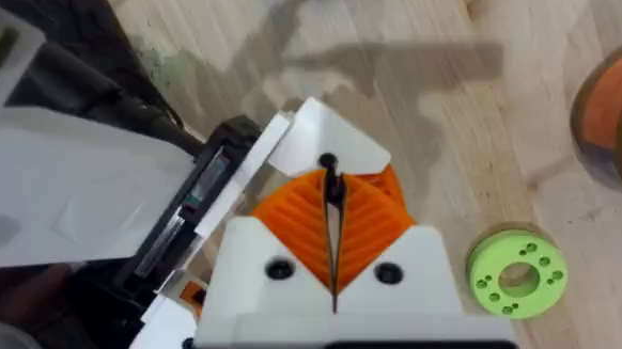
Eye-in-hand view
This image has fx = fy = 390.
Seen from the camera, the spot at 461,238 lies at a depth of 0.386 m.
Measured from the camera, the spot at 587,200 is 0.360 m away.
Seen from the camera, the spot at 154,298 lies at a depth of 0.218 m.
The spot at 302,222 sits 0.167 m from the camera.
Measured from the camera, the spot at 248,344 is 0.102 m away.
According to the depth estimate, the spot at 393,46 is 0.344 m from the camera.
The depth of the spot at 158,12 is 0.361 m.
